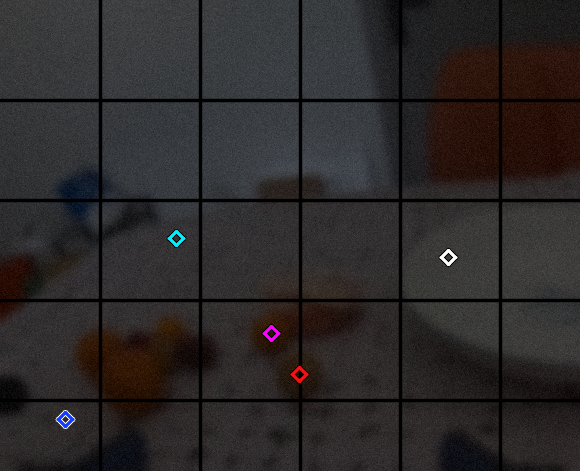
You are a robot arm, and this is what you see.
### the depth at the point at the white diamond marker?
Looking through the camera, the point at the white diamond marker is about 0.337 m away.

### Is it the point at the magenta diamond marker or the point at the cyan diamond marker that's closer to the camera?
The point at the magenta diamond marker and the point at the cyan diamond marker differ in depth, and the closer of them is the point at the magenta diamond marker.

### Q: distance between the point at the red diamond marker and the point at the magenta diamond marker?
Taking depth into account, the point at the red diamond marker and the point at the magenta diamond marker are 0.055 m apart.

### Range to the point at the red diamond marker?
The camera sees the point at the red diamond marker at a depth of 0.265 m.

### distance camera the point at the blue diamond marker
Seen from the camera, the point at the blue diamond marker lies at a depth of 0.294 m.

